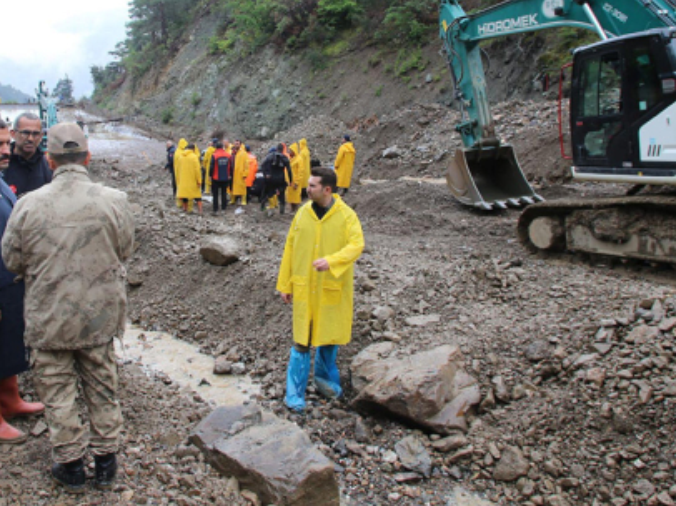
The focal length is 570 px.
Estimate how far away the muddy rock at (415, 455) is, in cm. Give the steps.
Edges: (401, 438), (427, 477)
Physical size ≈ 30.9 cm
Apparent size = √((427 - 401)² + (477 - 438)²) = 47 px
Distance from the camera = focal length · physical size / apparent size = 570 · 30.9 / 47 = 374.7 cm
